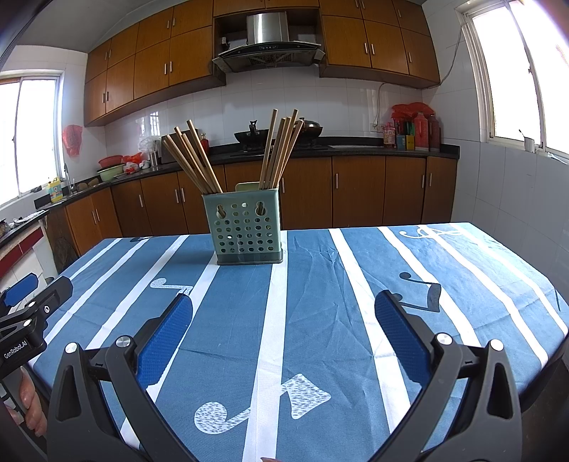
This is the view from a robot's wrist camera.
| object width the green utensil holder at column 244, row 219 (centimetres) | 12.9 |
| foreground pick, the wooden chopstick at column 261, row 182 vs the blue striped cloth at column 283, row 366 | blue striped cloth |
